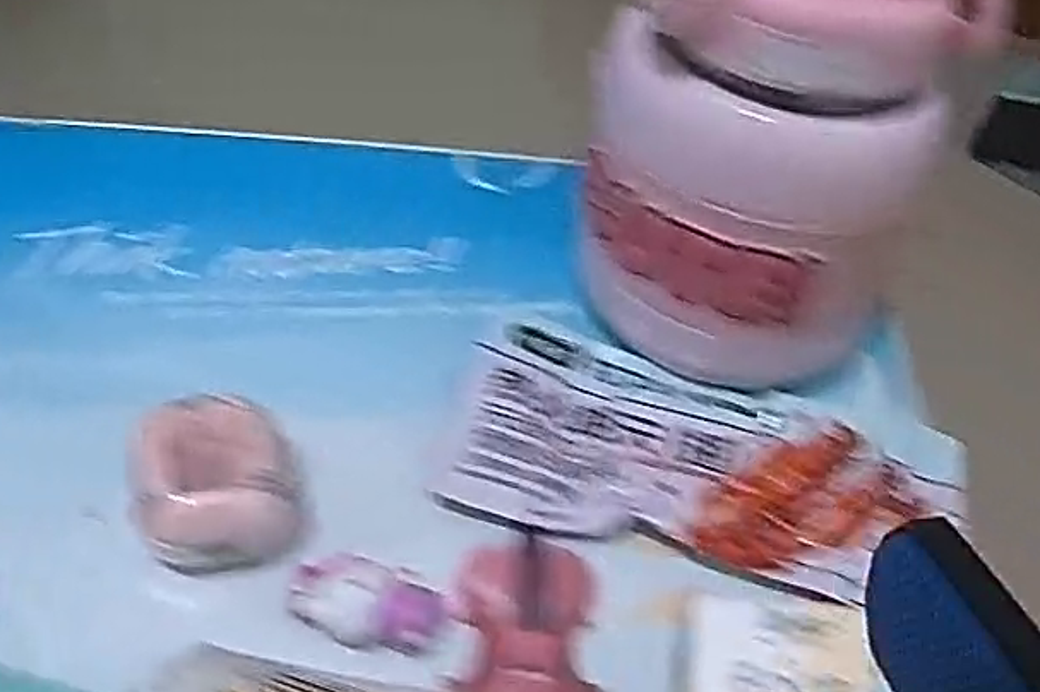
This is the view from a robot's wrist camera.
Prompt: To bring the pink-white trinket toward the big pink bottle seen at (766,155), should the gripper drag it leftward in the image?
Response: No

Prompt: If a robot correctly reported which side of the printed snack packet seen at (663,451) the pink-white trinket is on, what did it report, left or right?
Response: Left

Prompt: Would swinging the camera right bring the pink round case seen at (218,470) closer to the middle of the image?
Response: No

Prompt: Sorting the image centre and the big pink bottle seen at (766,155) by x ascending, which comes first, the object or the centre?
Response: The centre

